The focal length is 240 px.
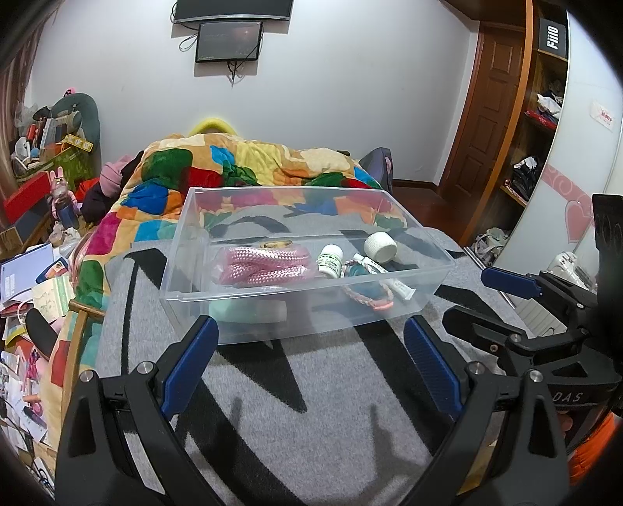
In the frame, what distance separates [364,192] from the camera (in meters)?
0.309

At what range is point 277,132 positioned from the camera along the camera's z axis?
5.140ft

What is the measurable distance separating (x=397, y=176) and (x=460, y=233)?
0.823 m

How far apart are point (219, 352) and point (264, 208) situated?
0.567 ft

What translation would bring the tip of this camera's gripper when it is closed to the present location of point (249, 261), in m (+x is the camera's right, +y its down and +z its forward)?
(-0.040, -0.028, 0.023)

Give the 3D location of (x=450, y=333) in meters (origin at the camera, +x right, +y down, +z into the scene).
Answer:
(0.084, 0.050, 0.120)

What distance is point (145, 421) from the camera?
40 millimetres

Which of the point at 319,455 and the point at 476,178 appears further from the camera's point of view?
the point at 476,178

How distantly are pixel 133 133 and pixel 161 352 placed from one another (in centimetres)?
173.5

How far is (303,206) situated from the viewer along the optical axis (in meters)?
0.297

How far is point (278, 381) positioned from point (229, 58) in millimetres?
1624

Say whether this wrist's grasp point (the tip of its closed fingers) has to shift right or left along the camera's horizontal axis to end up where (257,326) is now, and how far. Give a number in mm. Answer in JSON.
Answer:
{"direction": "left", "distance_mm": 42}

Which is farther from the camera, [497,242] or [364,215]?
[497,242]

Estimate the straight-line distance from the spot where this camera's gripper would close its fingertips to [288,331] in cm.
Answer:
7.6

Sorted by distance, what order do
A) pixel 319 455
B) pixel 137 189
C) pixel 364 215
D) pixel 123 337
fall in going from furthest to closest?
pixel 137 189, pixel 364 215, pixel 123 337, pixel 319 455

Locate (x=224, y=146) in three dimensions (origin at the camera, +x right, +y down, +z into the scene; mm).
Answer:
(-300, -364, 731)

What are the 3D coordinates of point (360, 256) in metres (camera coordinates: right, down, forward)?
(0.059, 0.006, 0.285)

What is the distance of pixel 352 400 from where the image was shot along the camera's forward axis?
165 mm

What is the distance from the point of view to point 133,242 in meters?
0.399

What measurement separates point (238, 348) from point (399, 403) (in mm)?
147

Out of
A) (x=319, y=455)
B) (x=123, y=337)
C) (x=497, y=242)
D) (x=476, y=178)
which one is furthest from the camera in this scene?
(x=476, y=178)

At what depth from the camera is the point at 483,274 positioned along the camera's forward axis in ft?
0.565

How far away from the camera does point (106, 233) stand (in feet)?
1.348

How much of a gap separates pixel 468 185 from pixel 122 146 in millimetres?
2922

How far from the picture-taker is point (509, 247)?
103.0 centimetres

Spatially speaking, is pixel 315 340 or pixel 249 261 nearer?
pixel 249 261

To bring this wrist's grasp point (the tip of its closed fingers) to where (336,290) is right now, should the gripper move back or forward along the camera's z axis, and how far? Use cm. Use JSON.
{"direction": "forward", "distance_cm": 4.1}
